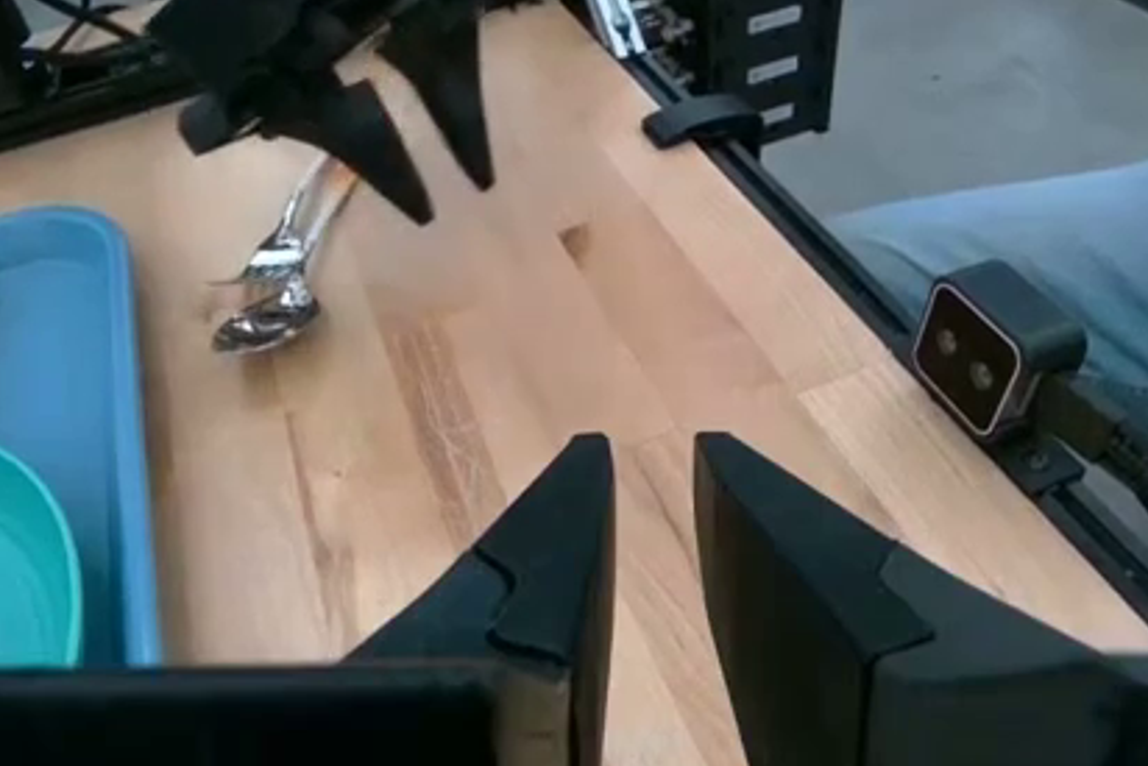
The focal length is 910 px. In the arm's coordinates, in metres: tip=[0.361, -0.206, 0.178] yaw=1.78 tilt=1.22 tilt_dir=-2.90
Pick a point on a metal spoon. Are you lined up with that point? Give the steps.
Metal spoon: at (263, 327)
Going straight down, the gripper lands: below the image
Error right in the image: about -0.155 m
Error up in the image: about 0.220 m
Image right, in the arm's axes = (cos(yaw), sin(yaw)) = (cos(1.78), sin(1.78)) = (-0.208, 0.978)
Image up, in the arm's axes = (-sin(yaw), cos(yaw)) = (-0.978, -0.208)
Move = error right * image right + error up * image up = -0.155 * (-0.208, 0.978) + 0.220 * (-0.978, -0.208) = (-0.183, -0.197) m
Target = tip + move = (0.361, -0.206) + (-0.183, -0.197) = (0.178, -0.403) m
Distance to move = sqrt((-0.183)^2 + (-0.197)^2) = 0.269 m
Lined up (within 0.02 m)? 0.269 >= 0.02, so no
